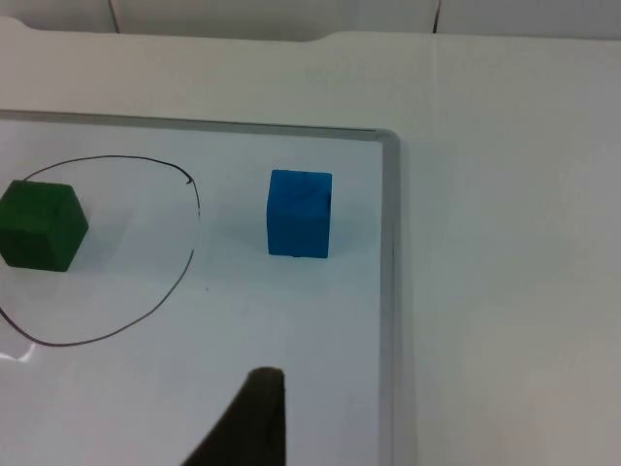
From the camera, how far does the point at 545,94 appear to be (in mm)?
631

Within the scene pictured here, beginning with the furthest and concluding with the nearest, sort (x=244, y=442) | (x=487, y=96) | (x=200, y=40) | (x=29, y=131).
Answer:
(x=200, y=40) > (x=487, y=96) > (x=29, y=131) > (x=244, y=442)

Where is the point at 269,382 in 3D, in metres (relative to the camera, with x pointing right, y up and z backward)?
(-0.007, -0.024, -0.108)

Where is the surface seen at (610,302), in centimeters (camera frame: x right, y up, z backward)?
(22.9, -4.0, -45.4)

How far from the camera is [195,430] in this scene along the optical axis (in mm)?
382

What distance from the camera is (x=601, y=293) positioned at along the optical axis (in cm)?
45.9

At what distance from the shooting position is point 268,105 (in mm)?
619

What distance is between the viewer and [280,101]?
62.3 centimetres

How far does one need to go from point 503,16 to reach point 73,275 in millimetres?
565

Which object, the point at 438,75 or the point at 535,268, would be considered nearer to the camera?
the point at 535,268

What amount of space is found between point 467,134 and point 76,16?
505 millimetres

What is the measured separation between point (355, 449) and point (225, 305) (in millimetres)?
145

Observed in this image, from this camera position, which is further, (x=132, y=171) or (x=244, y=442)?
(x=132, y=171)

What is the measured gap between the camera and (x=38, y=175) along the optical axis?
0.54 meters

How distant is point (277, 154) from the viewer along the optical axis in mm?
561

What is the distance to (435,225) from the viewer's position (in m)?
0.51

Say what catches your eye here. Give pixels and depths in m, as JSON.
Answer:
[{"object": "blue cube", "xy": [299, 215], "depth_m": 0.442}, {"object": "green cube", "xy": [42, 226], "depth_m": 0.434}]

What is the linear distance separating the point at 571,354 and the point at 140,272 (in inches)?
12.90
